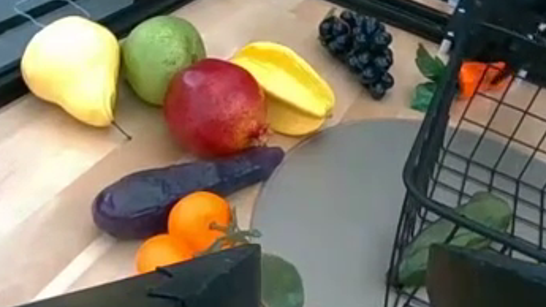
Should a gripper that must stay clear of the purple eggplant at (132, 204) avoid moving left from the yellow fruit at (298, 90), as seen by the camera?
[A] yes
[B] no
A
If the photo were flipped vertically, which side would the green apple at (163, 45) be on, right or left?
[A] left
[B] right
A
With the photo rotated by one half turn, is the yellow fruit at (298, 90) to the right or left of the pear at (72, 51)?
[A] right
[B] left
B
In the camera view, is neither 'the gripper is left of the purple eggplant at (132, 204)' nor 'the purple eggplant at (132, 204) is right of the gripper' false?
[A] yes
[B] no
B
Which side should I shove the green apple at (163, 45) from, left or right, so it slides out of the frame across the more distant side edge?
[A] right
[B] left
B
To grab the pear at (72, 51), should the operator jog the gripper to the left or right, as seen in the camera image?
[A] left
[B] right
A
